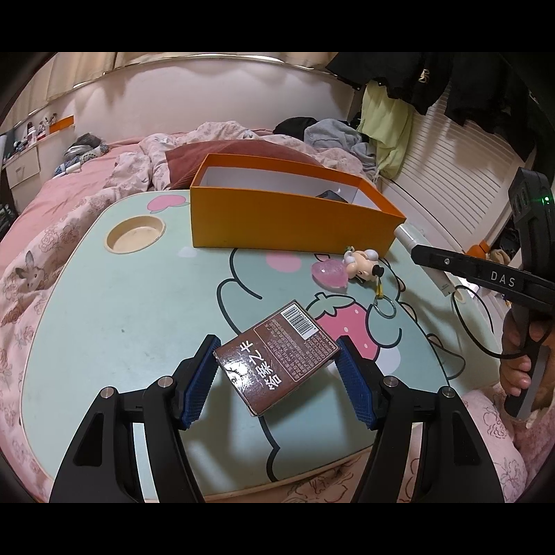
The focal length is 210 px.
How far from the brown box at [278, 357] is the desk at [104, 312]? 14.9 cm.
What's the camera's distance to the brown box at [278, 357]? 10.2 cm.
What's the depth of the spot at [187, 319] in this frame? 15.2 cm.
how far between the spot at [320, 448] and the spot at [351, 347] 7.2 cm.
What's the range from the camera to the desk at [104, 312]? 13.5 cm.
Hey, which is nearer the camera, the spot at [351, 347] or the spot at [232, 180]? The spot at [351, 347].
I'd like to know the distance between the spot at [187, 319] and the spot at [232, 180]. 21.3 cm.
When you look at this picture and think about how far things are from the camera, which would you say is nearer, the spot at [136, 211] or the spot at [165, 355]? The spot at [165, 355].
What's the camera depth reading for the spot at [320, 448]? 10.3 cm.
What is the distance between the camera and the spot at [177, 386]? 7.2 cm.
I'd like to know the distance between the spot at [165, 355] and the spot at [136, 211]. 22.3 cm.
